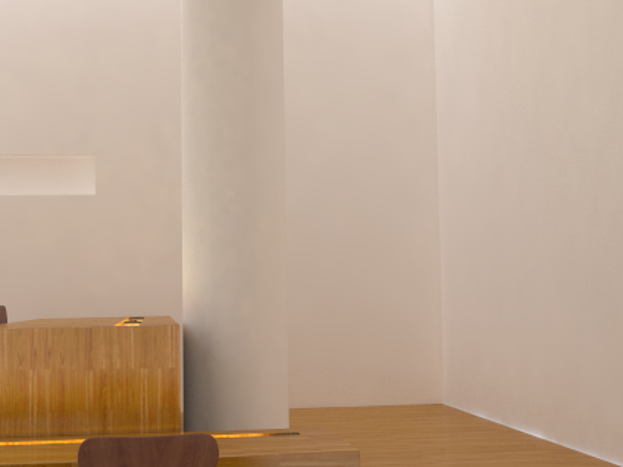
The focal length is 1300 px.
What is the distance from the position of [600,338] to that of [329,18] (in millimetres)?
3760

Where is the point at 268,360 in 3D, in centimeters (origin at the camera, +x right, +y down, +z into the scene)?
(-17, 50, 522)

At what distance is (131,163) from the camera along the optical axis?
8370mm

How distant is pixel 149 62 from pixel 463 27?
6.77ft

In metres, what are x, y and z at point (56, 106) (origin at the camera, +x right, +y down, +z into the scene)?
(-1.63, -0.81, 8.33)

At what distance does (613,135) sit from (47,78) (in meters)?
4.26

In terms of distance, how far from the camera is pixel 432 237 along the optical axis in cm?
858

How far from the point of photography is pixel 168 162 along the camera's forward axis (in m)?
8.40

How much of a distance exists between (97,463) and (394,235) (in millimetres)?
5053

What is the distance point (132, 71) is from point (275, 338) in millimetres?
3618

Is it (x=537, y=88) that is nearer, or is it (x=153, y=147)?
(x=537, y=88)

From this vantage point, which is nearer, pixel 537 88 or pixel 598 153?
pixel 598 153

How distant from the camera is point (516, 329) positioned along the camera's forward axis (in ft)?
22.3

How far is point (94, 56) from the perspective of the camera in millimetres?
8379

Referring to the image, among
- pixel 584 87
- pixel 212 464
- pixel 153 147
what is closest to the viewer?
pixel 212 464

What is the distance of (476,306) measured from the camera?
7.62 metres

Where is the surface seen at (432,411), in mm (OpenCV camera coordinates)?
(735, 1077, 7933)

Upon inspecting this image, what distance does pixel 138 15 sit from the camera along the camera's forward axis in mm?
8426

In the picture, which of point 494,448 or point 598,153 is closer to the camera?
point 598,153

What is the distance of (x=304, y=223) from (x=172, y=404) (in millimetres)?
3858

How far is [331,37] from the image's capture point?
857 centimetres

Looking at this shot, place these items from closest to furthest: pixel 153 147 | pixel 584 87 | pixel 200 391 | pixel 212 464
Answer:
pixel 212 464, pixel 200 391, pixel 584 87, pixel 153 147

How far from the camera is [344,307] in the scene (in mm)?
8492
